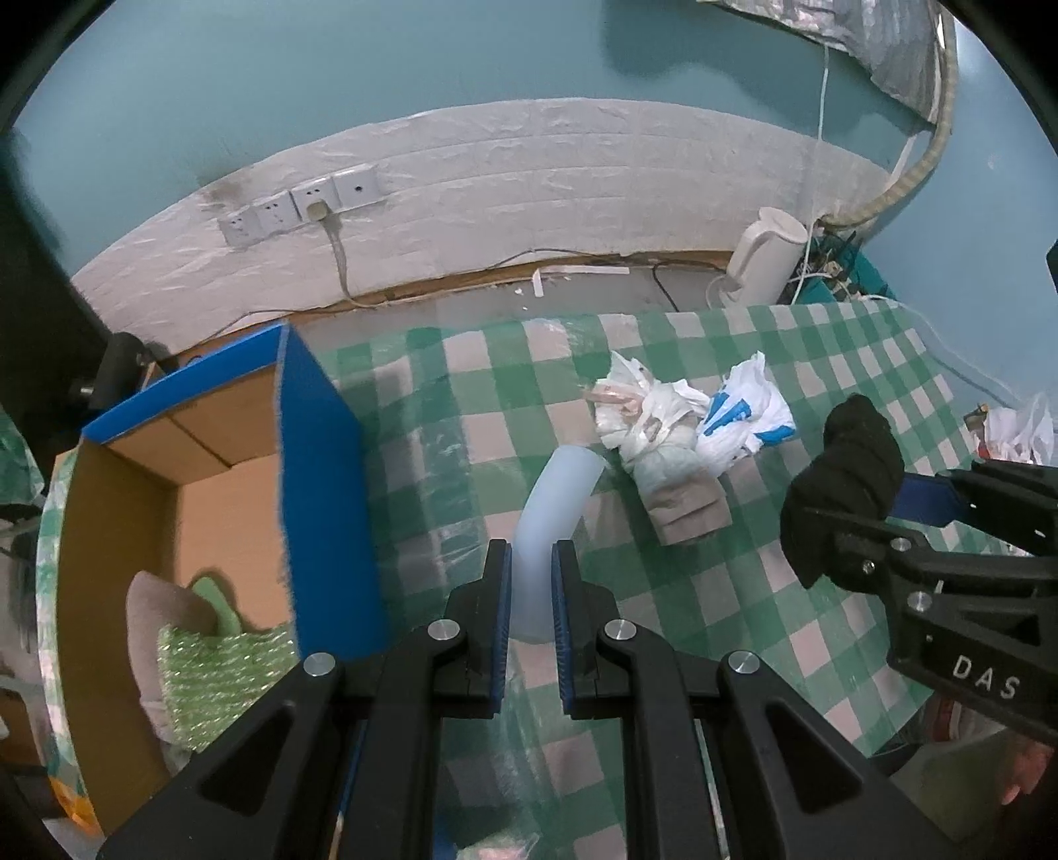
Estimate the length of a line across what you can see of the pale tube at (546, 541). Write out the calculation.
Real size ~ 7.1 cm
Opposite edges: (517, 638), (575, 446)
Size in the image = sqrt((575 - 517)**2 + (638 - 446)**2) = 201 px
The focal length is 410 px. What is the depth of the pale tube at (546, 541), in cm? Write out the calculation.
Distance from the camera = focal length * real size / size in the image = 410 * 7.1 / 201 = 14.5 cm
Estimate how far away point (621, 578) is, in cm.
23.4
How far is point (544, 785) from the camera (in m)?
0.166
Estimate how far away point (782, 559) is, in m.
0.244
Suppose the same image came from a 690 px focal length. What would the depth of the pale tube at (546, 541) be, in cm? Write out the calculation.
Distance from the camera = focal length * real size / size in the image = 690 * 7.1 / 201 = 24.4 cm
